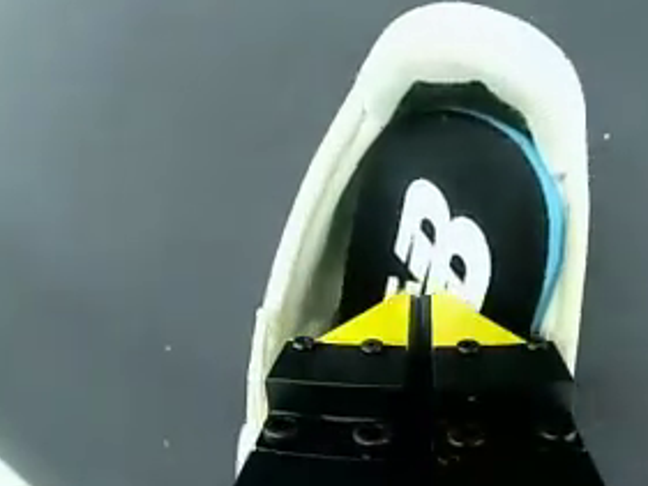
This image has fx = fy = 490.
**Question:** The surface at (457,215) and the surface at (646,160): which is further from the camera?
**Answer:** Checking the surface at (457,215) against the surface at (646,160), the farther from the camera turns out to be the surface at (646,160).

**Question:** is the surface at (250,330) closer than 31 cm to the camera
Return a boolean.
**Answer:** true

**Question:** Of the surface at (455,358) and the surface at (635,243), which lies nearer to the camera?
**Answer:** In the depth comparison of the surface at (455,358) and the surface at (635,243), the closer one is the surface at (455,358).

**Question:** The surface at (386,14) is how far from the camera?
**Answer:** The camera sees the surface at (386,14) at a depth of 19.7 cm.

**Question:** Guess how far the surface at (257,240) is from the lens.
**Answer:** Along the camera's viewing axis, the surface at (257,240) is 21.2 cm out.

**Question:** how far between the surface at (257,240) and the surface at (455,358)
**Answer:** The segment joining the surface at (257,240) and the surface at (455,358) has a length of 13.6 cm.

